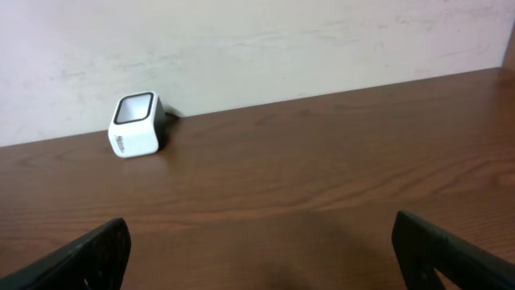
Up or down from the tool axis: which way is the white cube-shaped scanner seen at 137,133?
down

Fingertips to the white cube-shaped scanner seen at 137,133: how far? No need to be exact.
approx 43cm

